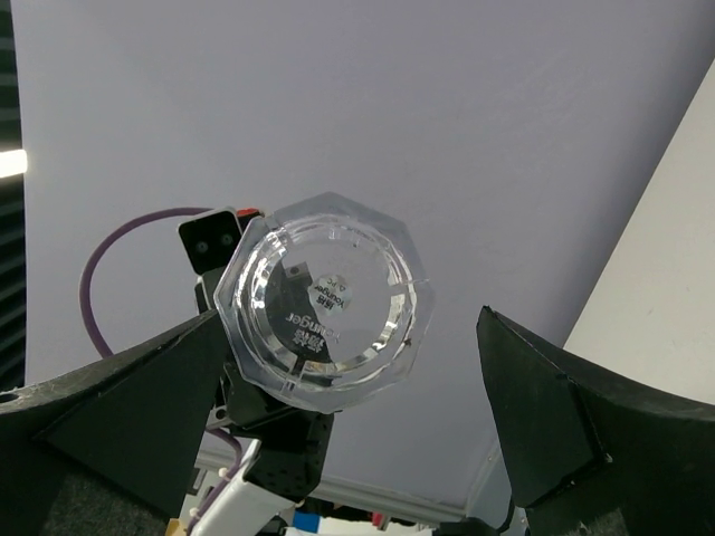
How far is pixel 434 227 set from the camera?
648 millimetres

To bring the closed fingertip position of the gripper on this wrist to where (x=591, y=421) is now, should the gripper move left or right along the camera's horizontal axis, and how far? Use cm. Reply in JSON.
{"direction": "right", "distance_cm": 4.4}

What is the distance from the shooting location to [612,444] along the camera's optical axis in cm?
6.8

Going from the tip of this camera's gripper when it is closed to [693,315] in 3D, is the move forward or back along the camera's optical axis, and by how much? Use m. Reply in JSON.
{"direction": "forward", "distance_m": 0.263}

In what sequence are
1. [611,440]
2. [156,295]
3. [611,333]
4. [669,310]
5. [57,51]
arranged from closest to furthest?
[611,440] < [669,310] < [611,333] < [57,51] < [156,295]

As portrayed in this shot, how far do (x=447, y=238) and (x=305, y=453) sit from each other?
39.1 cm

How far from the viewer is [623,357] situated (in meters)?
0.496

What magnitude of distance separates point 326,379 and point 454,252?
0.549 meters

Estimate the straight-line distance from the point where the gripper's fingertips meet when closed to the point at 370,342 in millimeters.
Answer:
16

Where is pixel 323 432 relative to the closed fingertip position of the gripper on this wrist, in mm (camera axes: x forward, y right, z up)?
(237, -33, -129)

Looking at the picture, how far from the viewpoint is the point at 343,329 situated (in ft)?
0.444

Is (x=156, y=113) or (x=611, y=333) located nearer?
(x=611, y=333)

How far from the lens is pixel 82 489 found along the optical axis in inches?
2.98

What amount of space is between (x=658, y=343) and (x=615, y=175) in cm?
25.5

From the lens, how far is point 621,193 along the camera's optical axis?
0.604m

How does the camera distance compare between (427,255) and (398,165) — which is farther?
(427,255)

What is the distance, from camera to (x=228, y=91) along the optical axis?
0.599 metres

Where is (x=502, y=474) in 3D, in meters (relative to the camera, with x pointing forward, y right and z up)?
(0.732, 0.229, -0.350)

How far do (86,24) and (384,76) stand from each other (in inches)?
16.14

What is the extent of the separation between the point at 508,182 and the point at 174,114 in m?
0.482

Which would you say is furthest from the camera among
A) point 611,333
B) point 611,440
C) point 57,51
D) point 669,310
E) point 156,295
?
point 156,295

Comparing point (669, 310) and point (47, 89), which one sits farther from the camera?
point (47, 89)

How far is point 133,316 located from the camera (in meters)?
0.742

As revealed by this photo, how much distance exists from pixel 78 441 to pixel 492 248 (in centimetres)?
62.7

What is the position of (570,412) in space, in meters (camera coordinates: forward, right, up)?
(0.082, 0.038, -0.028)

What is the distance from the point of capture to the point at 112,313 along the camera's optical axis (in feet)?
2.444

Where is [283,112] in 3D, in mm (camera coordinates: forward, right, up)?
(603, -115, 213)
